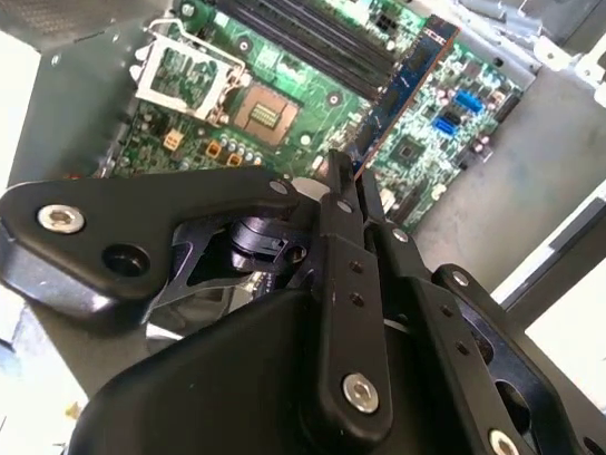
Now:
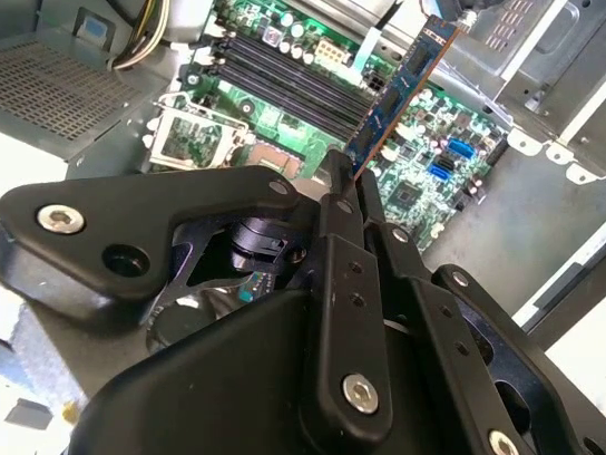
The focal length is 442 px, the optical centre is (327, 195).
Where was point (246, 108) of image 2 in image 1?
[244, 46]
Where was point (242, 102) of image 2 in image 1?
[239, 38]
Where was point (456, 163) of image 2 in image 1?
[462, 118]
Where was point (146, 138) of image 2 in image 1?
[134, 69]
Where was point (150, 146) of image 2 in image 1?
[138, 79]
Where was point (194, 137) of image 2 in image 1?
[186, 76]
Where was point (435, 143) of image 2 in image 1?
[441, 93]
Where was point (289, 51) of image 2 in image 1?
out of view
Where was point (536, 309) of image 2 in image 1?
[551, 251]
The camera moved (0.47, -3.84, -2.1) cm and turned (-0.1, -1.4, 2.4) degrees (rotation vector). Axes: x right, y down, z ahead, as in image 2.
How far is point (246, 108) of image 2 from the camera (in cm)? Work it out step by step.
Match in image 1: (244, 46)
Lens distortion: small
With the camera's turn undone = (244, 46) rotated by (0.1, 1.4, -2.4) degrees = (249, 49)
Parallax in y = 49 - 108 = -59 px
Pixels from centre = 49 - 195 = -146 px
Depth = (focal length * move down - pixels from centre * move ahead) / parallax = (442 * (-3.84) - (-146) * (-2.1)) / (-59) = (-1697.28 - 306.6) / (-59) = -2003.88 / (-59) = 34.0 cm
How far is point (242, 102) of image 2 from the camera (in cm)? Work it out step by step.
Match in image 1: (239, 38)
Lens distortion: small
With the camera's turn undone = (239, 38) rotated by (0.1, 1.4, -2.4) degrees = (244, 41)
Parallax in y = 41 - 102 = -61 px
Pixels from centre = 41 - 195 = -154 px
Depth = (focal length * move down - pixels from centre * move ahead) / parallax = (442 * (-3.84) - (-154) * (-2.1)) / (-61) = (-1697.28 - 323.4) / (-61) = -2020.68 / (-61) = 33.1 cm
